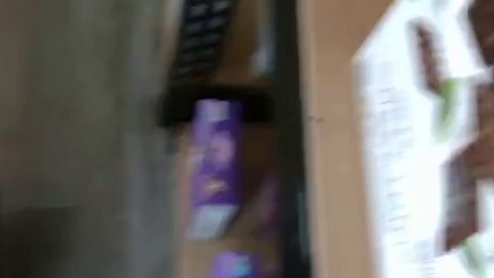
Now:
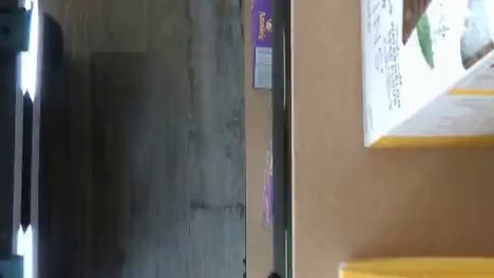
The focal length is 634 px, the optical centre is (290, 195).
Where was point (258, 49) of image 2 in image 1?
[203, 207]
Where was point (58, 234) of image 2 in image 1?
out of view
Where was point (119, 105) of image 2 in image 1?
[43, 260]
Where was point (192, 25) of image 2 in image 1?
[120, 182]
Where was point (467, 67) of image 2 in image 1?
out of view
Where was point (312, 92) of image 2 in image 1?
out of view
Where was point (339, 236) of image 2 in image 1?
out of view
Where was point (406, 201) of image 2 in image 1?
out of view
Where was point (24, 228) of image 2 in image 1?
out of view
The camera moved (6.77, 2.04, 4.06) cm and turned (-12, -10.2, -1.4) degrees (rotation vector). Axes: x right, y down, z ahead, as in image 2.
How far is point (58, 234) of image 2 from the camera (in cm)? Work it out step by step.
Match in image 1: out of view, so can't triangulate
Depth ≈ 97.5 cm
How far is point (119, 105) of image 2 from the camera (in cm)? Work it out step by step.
Match in image 1: (43, 260)
Lens distortion: small
With the camera's turn undone = (43, 260) rotated by (12, 10.2, 1.4) degrees = (166, 122)
Disparity in x = 166 - 119 = 47 px
Pixels from centre = 166 - 290 = -124 px
Depth = (focal length · move right - pixels from centre · move ahead) / disparity = (634 · 6.77 - (-124) · 4.06) / 47 = (4292.18 - (-503.44)) / 47 = 4795.62 / 47 = 102.0 cm
